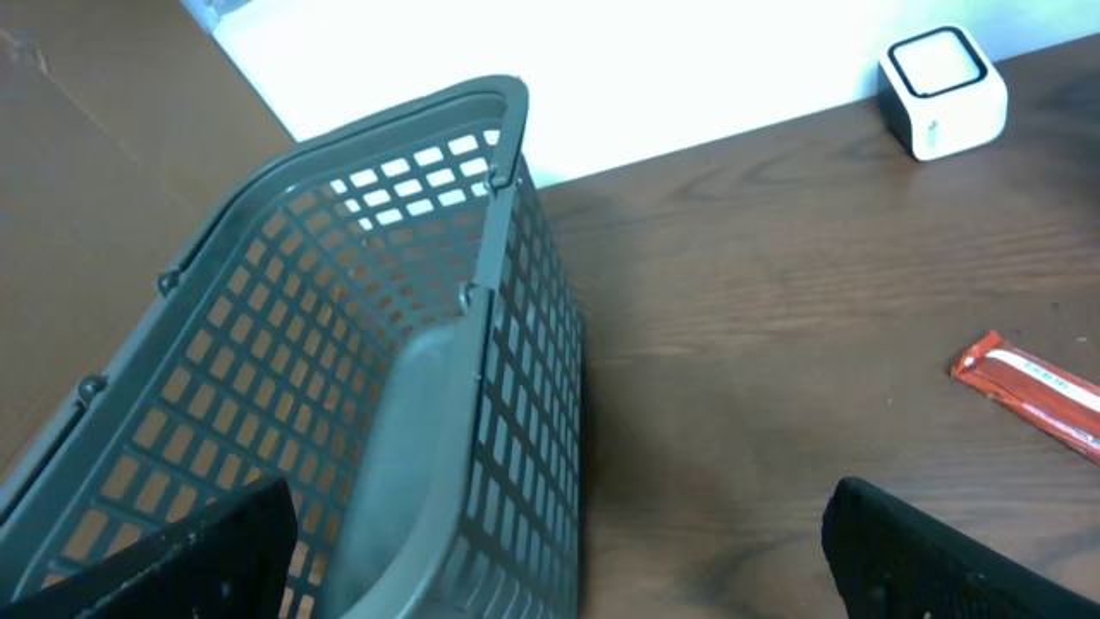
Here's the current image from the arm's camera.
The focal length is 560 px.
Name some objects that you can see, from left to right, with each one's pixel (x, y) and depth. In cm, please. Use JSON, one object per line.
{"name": "gray plastic basket", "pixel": [272, 343], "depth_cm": 49.9}
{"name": "white cube device", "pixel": [939, 93], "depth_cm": 55.7}
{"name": "red snack packet", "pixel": [1059, 403], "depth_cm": 37.8}

